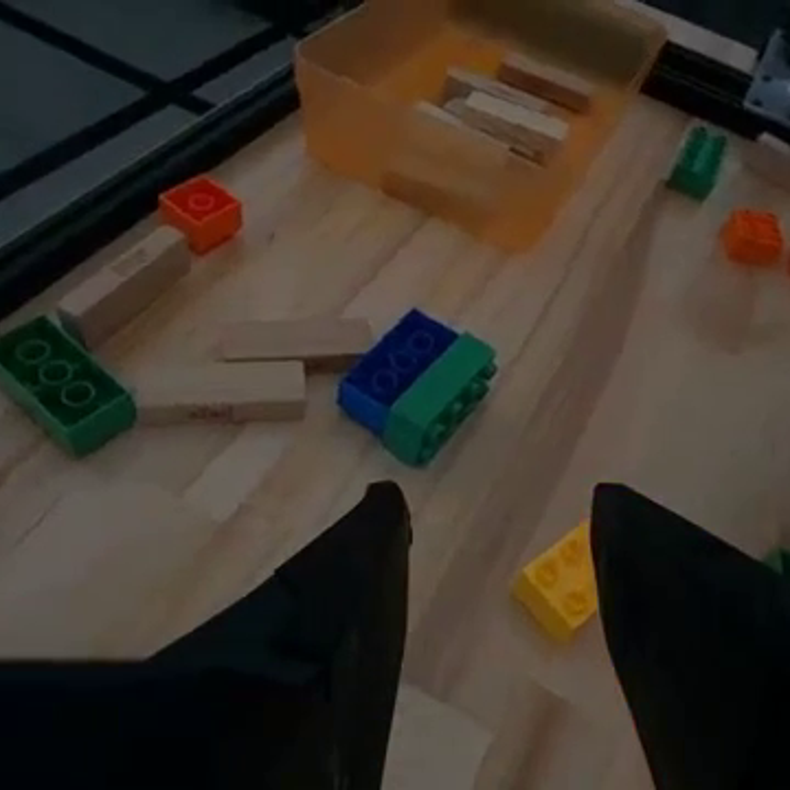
> Always grabbing the rightmost remaining item in view, which of the blue block at pixel column 418, row 341 or the orange brick at pixel column 202, row 209 gets picked second?
the orange brick
> Which way should the wrist shift in the image, left or right, to go from hovering above the narrow wooden block at pixel column 115, row 295 to hovering above the blue block at pixel column 418, row 341?
right
> Shifting the gripper to the camera's left: is that moving closer to the green brick at pixel column 51, row 376?
yes
> Which way, left or right in the camera view, would the orange brick at pixel column 202, row 209 need to slide to close the horizontal gap with the green brick at pixel column 51, row 376?
left
> Rotating the picture 90 degrees counterclockwise, which would sit farther right, the blue block at pixel column 418, row 341 or the orange brick at pixel column 202, row 209?
the blue block
